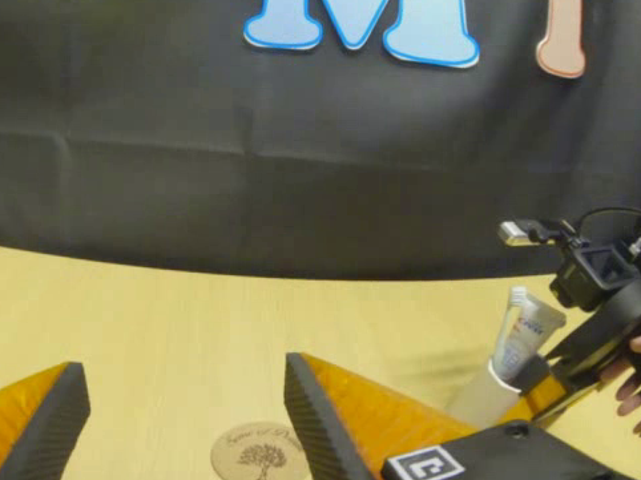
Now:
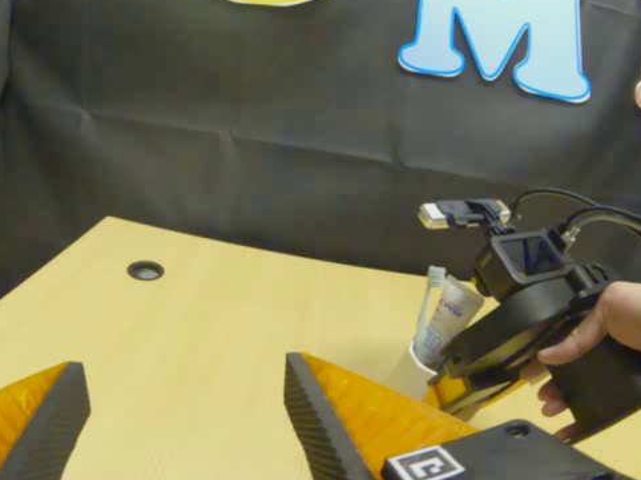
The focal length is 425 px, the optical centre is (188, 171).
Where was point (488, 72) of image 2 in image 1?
[352, 40]
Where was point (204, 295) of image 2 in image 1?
[36, 320]
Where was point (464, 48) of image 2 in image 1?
[322, 15]
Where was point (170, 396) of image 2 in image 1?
out of view
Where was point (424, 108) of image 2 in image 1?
[278, 88]
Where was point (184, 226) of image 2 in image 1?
[26, 243]
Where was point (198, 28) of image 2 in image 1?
[28, 22]
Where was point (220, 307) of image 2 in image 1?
[49, 337]
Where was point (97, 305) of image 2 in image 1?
out of view
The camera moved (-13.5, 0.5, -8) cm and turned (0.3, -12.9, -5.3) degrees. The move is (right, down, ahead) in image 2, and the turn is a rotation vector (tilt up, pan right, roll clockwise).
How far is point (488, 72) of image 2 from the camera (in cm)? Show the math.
In image 1: (352, 40)
Lens distortion: too large to triangulate
Depth by eye ≈ 64.3 cm
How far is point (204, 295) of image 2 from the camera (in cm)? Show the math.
In image 1: (36, 320)
Lens distortion: too large to triangulate
Depth by eye ≈ 63.7 cm
